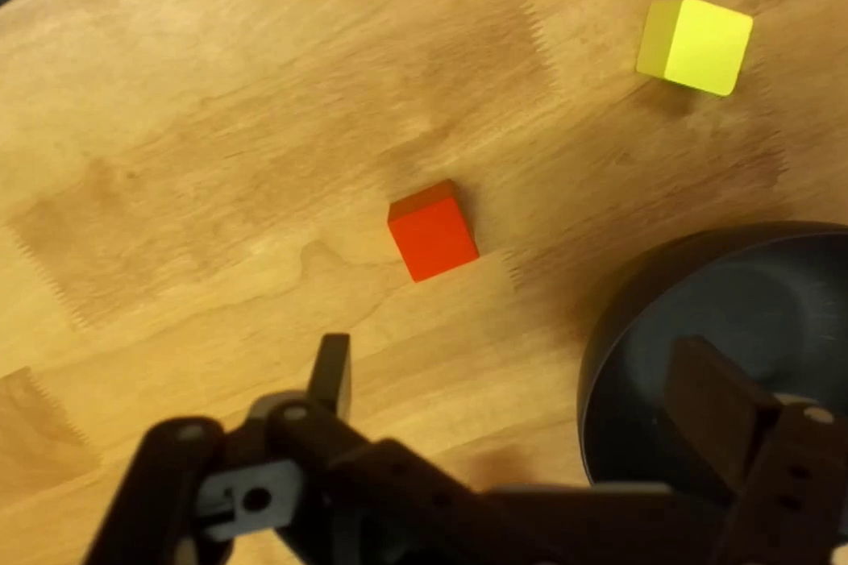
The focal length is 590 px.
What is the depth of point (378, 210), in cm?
29.0
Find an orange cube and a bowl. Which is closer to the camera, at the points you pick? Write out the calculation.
Orange cube: at (433, 238), depth ≈ 26.5 cm
Bowl: at (749, 298), depth ≈ 29.8 cm
Depths: 26.5 < 29.8
Closer to the camera: orange cube
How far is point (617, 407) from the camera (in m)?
0.318
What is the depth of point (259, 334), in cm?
32.0
